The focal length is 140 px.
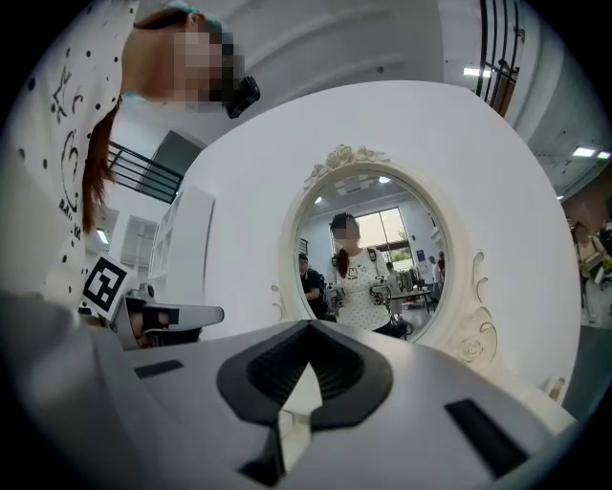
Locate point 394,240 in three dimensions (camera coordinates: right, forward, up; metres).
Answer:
(0.244, 0.375, 0.020)

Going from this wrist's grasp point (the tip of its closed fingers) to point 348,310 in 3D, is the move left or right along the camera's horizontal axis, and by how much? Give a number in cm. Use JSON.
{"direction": "right", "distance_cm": 12.3}

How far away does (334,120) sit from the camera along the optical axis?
57.1 cm

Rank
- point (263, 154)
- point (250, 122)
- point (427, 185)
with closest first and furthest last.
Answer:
point (427, 185) < point (263, 154) < point (250, 122)

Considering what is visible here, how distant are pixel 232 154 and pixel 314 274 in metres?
1.30

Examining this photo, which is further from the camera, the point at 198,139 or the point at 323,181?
the point at 198,139

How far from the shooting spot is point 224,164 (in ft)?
3.66

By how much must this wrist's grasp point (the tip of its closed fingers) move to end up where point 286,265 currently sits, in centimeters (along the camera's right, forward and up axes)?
(-6.4, 35.7, -0.5)

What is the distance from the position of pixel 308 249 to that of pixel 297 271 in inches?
3.25

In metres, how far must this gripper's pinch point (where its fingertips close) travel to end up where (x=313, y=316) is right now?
0.35

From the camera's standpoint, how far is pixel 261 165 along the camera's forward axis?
75.8cm

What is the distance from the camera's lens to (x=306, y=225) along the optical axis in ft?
1.68

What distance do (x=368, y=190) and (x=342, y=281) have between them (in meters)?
0.31

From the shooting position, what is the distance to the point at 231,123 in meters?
3.33

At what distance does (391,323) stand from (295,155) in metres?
0.77

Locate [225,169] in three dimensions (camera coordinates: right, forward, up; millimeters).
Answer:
(-711, 1051, 666)

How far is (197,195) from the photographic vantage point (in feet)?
2.92

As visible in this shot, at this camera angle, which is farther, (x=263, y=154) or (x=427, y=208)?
(x=263, y=154)

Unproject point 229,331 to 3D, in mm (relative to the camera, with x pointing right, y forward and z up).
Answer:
(-398, 622, -426)

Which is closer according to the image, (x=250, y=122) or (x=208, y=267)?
(x=208, y=267)

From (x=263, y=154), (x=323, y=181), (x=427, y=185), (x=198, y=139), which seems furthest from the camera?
(x=198, y=139)

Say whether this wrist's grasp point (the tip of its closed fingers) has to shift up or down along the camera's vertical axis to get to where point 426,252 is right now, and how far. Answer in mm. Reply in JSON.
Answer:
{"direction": "up", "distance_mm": 41}

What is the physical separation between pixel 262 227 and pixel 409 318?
62.5 cm

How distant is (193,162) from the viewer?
224.5 cm

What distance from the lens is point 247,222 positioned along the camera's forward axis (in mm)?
692

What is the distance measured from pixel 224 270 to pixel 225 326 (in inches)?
11.99

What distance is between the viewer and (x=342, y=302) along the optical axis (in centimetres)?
40.2
